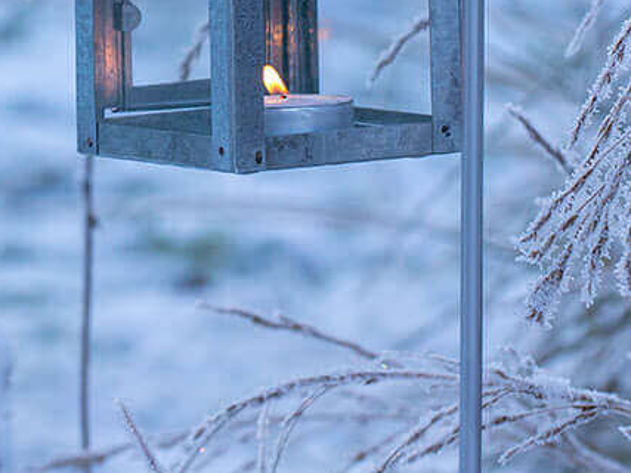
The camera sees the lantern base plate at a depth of 117.0 cm.
